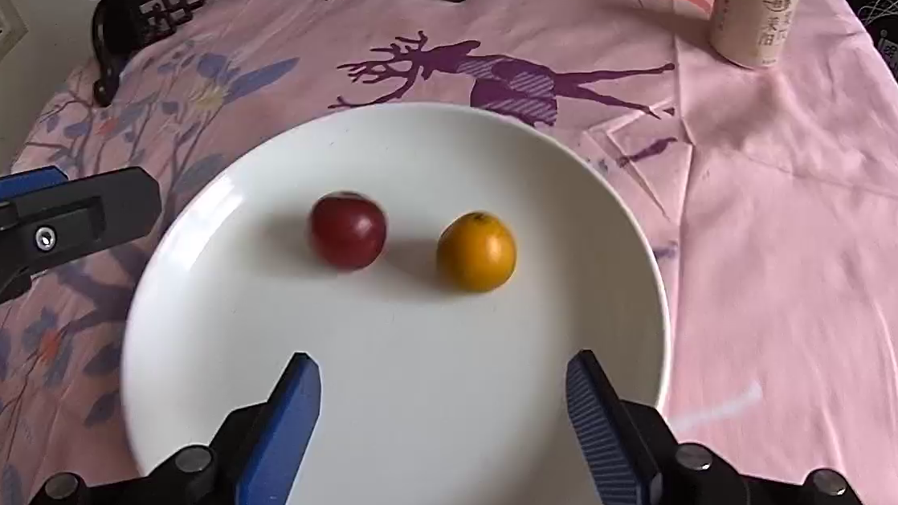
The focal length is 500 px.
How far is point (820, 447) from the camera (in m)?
0.166
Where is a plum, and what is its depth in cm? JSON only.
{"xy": [346, 230], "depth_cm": 22.8}
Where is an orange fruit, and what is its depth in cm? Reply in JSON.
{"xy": [476, 252], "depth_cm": 21.6}
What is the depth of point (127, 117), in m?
0.385
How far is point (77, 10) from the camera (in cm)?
98.9
